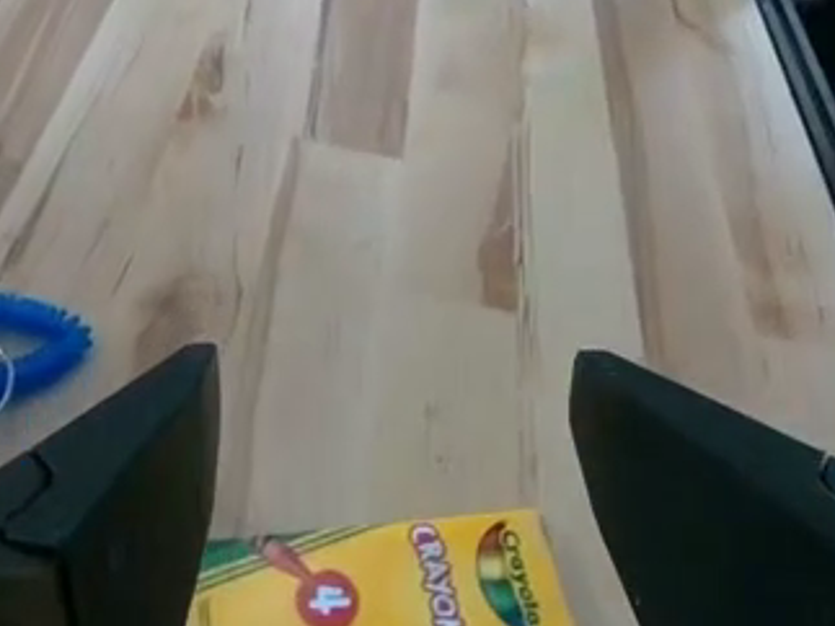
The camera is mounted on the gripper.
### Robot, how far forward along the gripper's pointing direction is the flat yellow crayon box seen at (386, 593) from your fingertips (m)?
0.068 m

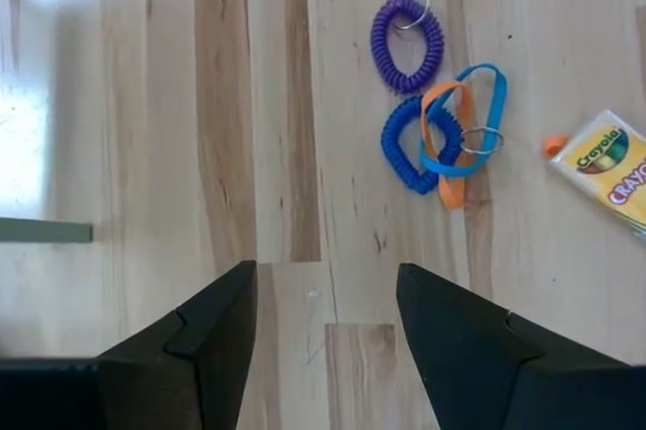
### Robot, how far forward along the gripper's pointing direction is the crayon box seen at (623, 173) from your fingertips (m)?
0.093 m

